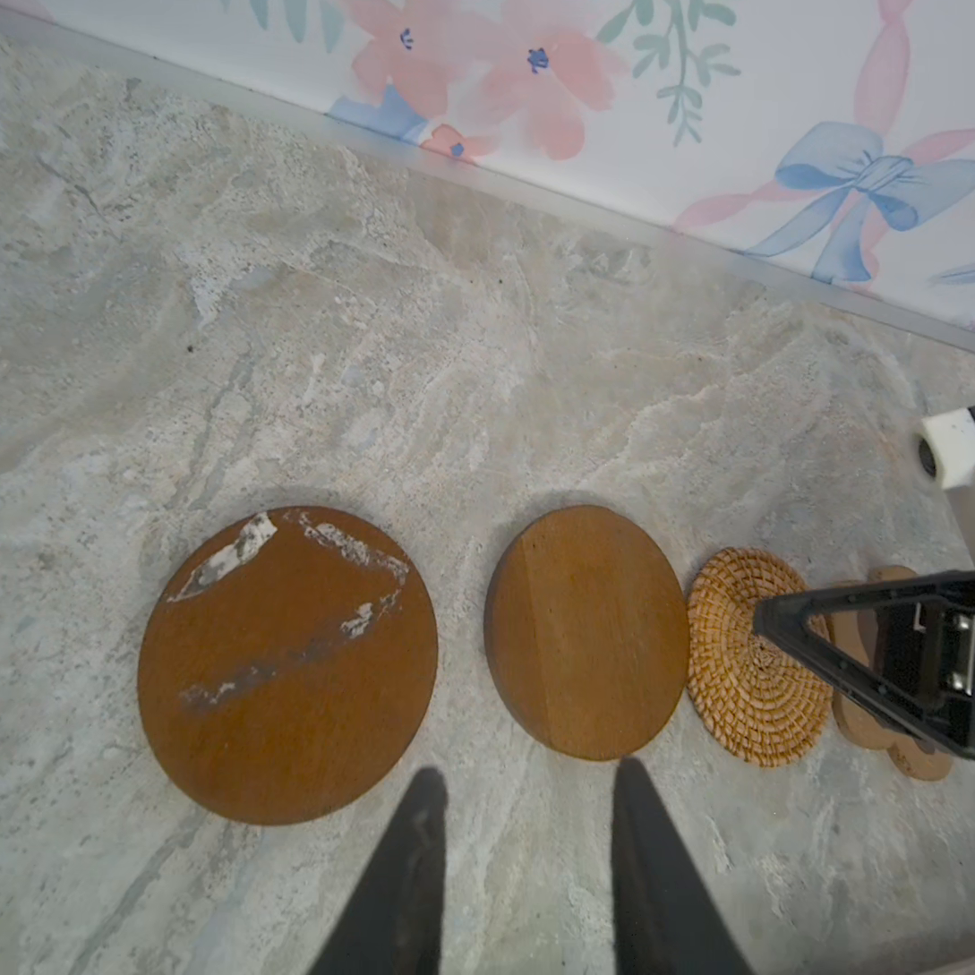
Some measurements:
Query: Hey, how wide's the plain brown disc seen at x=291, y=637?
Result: 4.2 inches
